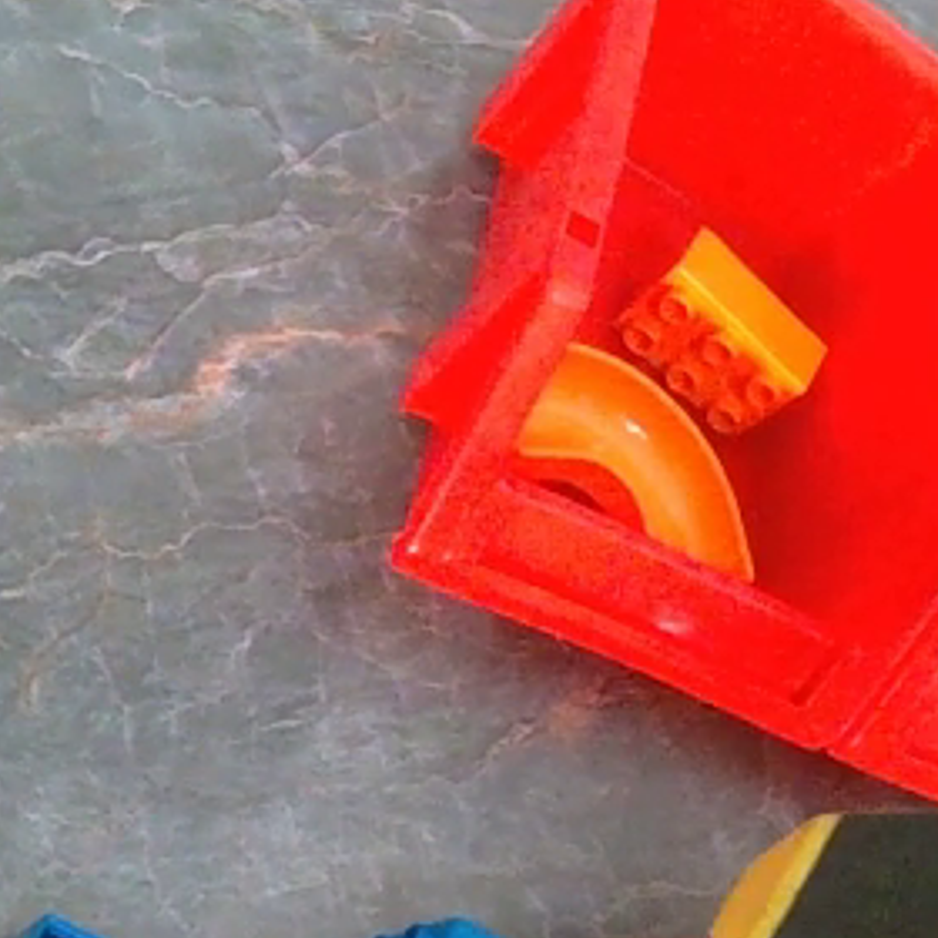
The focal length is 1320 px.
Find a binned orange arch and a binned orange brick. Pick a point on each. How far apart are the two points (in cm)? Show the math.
Binned orange arch: at (638, 470), depth ~ 32.8 cm
Binned orange brick: at (721, 340), depth ~ 34.2 cm
Difference in the image plane ~ 4.3 cm
Depth difference = 34.2 - 32.8 = 1.4 cm
Total distance = sqrt(difference in the image plane**2 + depth difference**2) = sqrt(4.3**2 + 1.4**2) = 4.5 cm
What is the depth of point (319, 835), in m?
0.275
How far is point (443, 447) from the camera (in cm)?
28.8
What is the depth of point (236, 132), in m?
0.318
